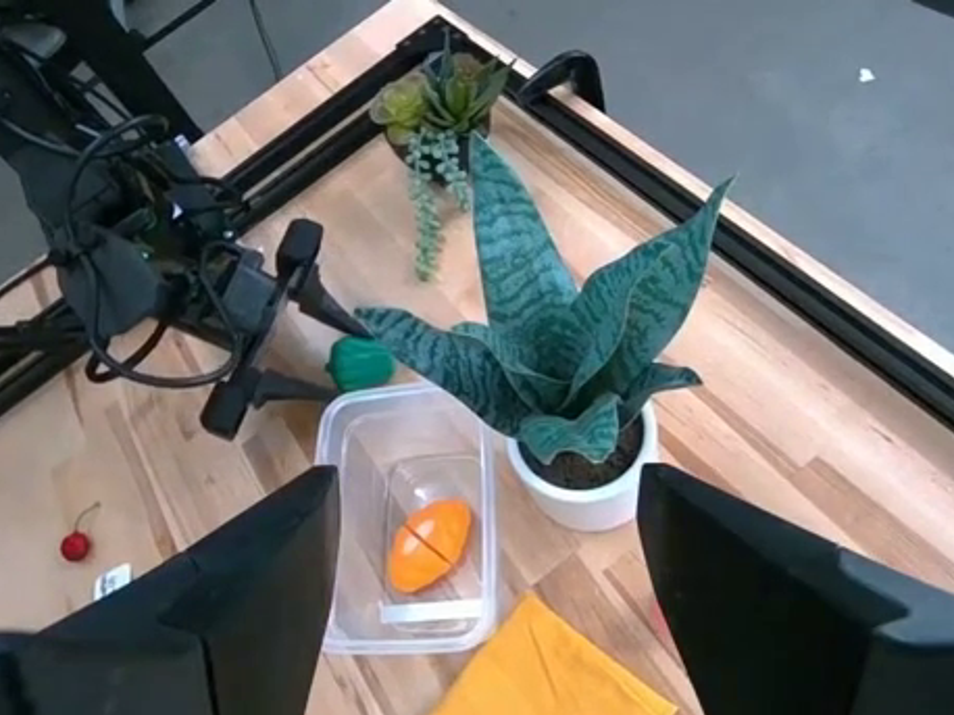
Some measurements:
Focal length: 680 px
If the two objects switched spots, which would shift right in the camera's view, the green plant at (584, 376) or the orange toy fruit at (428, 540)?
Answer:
the orange toy fruit
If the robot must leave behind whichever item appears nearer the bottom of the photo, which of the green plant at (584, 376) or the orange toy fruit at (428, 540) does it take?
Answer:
the green plant
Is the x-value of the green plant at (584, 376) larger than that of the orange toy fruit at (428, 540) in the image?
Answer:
yes
